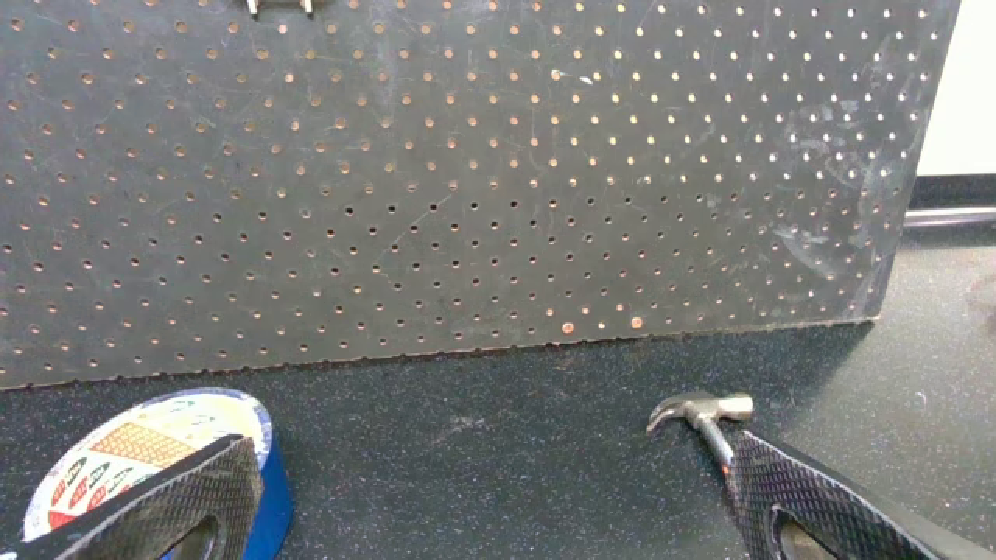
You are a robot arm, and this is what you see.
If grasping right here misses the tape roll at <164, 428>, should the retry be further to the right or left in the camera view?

left

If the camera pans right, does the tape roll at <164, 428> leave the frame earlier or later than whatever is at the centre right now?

earlier

